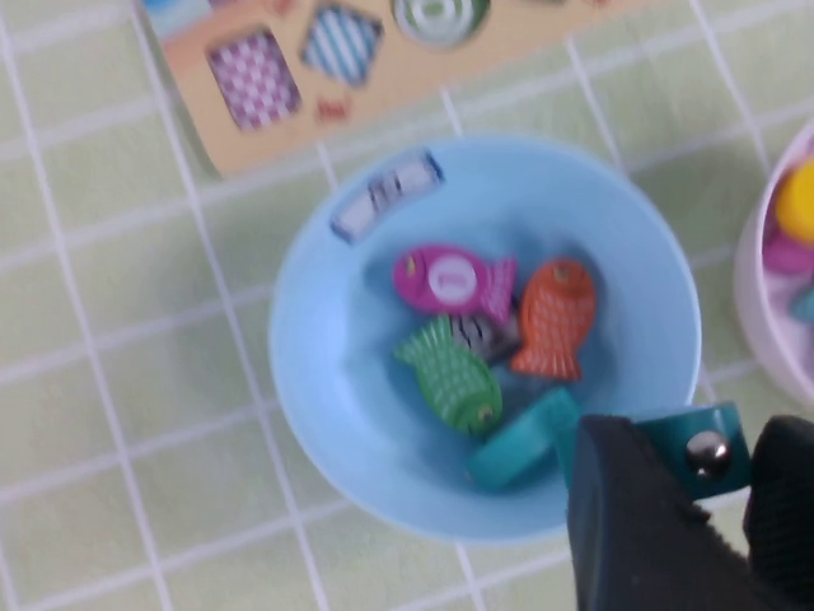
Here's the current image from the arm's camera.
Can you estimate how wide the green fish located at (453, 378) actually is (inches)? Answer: A gripper closing on the green fish located at (453, 378) needs an opening of about 0.9 in.
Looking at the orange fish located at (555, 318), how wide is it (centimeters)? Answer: Side to side, the width of the orange fish located at (555, 318) is about 2.3 cm.
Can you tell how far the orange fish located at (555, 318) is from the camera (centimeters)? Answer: Measured from the camera, the orange fish located at (555, 318) is 24.4 cm away.
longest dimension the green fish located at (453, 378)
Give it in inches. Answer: In real life, the green fish located at (453, 378) is about 1.5 in long.
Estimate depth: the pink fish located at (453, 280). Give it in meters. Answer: The pink fish located at (453, 280) has a depth from the camera of 0.247 m.
